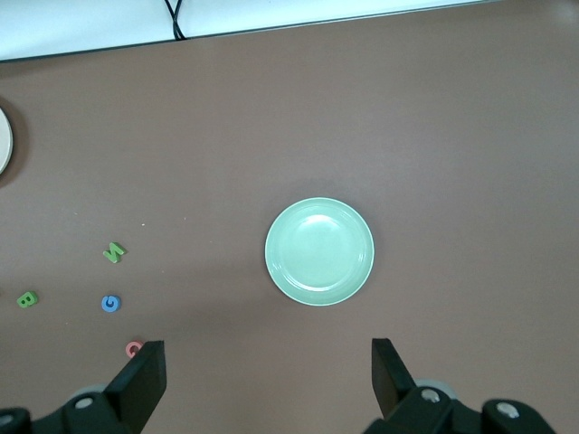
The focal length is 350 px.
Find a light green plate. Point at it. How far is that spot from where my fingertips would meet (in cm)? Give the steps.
Where the fingertips would meet: at (268, 345), depth ≈ 16.4 cm
Light green plate: at (319, 251), depth ≈ 65.5 cm
Ahead = object depth - fingertip depth = 65.5 - 16.4 = 49.1 cm
Right of the fingertips ≈ 6.3 cm
Down from the fingertips ≈ 0.3 cm
Distance = sqrt(ahead^2 + right^2 + down^2) = sqrt(49.1^2 + 6.3^2 + 0.3^2) = 49.5 cm
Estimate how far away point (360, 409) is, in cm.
66.4
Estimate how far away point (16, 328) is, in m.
0.68
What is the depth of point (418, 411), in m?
0.10
